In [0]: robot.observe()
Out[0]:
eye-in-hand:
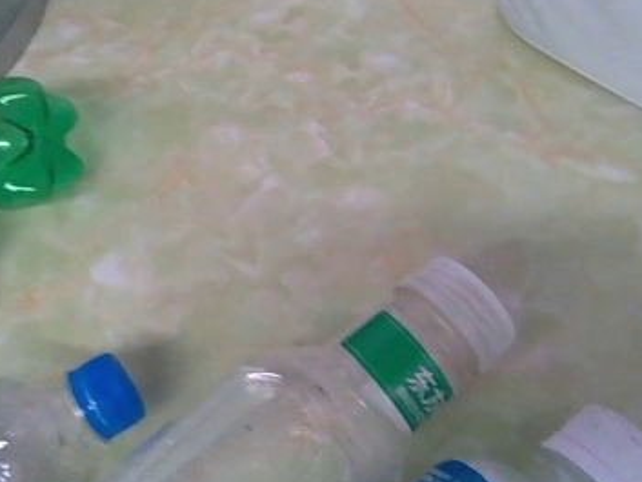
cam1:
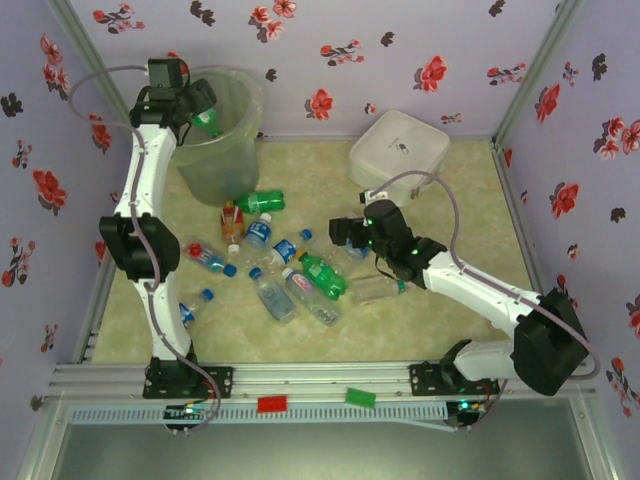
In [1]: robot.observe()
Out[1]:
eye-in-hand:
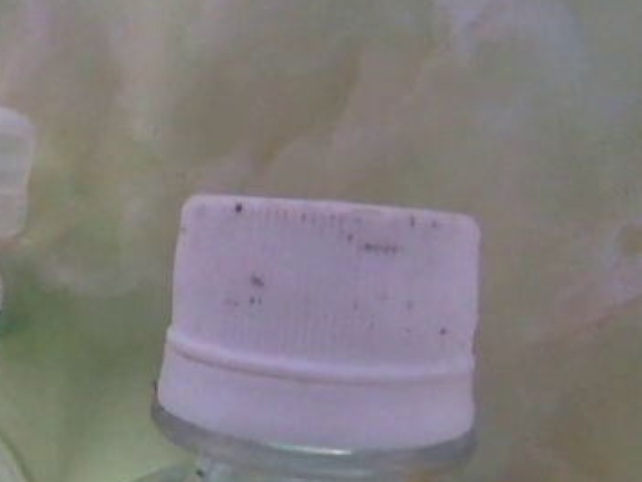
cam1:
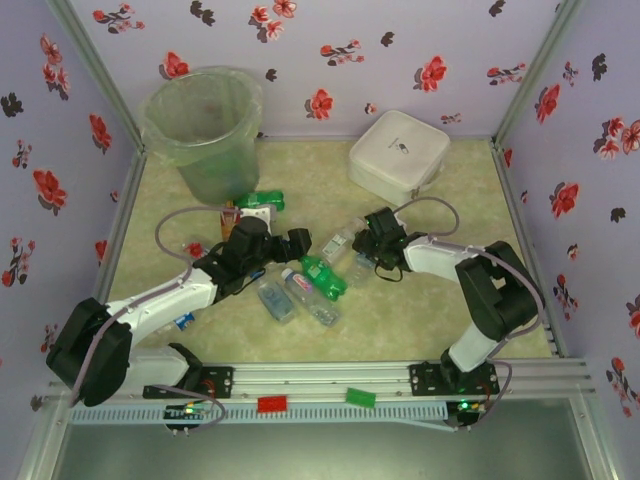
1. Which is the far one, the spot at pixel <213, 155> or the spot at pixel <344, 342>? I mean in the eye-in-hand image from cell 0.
spot at pixel <213, 155>
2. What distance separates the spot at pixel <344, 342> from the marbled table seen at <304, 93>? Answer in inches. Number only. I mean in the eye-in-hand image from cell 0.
6.3
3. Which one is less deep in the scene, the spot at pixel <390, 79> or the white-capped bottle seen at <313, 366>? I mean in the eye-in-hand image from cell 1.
white-capped bottle seen at <313, 366>
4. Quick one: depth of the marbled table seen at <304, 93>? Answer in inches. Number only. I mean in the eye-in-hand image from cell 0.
13.9
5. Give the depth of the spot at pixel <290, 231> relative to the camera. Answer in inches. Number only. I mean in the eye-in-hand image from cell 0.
12.4
